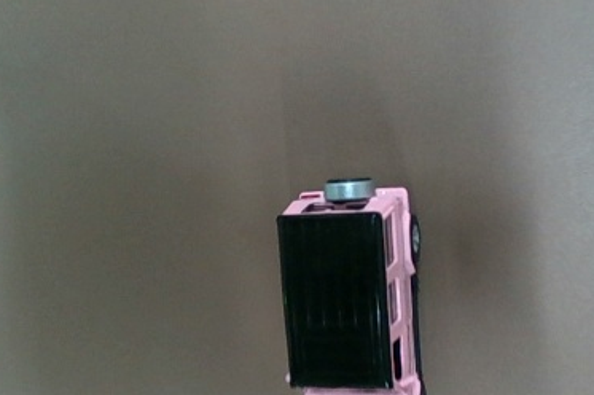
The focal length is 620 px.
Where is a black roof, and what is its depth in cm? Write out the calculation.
Pixel: (330, 252)
Edges: (329, 214), (340, 386)
Size in the image = √((340 - 329)² + (386 - 214)²) = 172 px
True size ≈ 6.8 cm
Distance from the camera = focal length × true size / size in the image = 620 × 6.8 / 172 = 24.5 cm
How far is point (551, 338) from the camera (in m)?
0.274
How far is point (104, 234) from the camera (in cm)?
31.5
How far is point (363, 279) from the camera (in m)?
0.235
